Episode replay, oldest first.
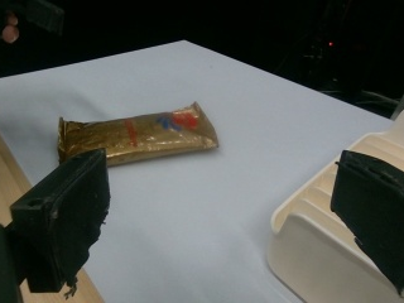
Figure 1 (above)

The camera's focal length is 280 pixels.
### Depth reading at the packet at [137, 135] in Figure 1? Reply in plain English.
Looking through the camera, the packet at [137, 135] in Figure 1 is about 0.341 m away.

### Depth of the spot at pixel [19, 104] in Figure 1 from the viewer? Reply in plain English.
The distance between the lens and the spot at pixel [19, 104] in Figure 1 is 0.430 m.

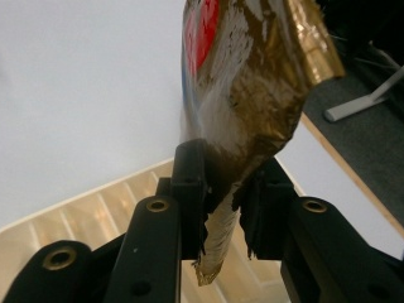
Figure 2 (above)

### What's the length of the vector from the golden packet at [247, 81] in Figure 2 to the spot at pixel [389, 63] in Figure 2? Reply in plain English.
The estimated distance from the spot at pixel [389, 63] in Figure 2 to the golden packet at [247, 81] in Figure 2 is 2.163 m.

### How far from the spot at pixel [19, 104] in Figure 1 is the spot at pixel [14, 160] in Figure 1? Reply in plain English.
Measured in 3D, the distance from the spot at pixel [14, 160] in Figure 1 to the spot at pixel [19, 104] in Figure 1 is 0.133 m.

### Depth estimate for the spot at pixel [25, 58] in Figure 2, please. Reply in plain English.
The scene depth at the spot at pixel [25, 58] in Figure 2 is 0.338 m.

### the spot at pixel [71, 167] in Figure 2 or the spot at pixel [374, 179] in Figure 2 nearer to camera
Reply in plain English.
Measured from the camera, the closer of the spot at pixel [71, 167] in Figure 2 and the spot at pixel [374, 179] in Figure 2 is the spot at pixel [71, 167] in Figure 2.

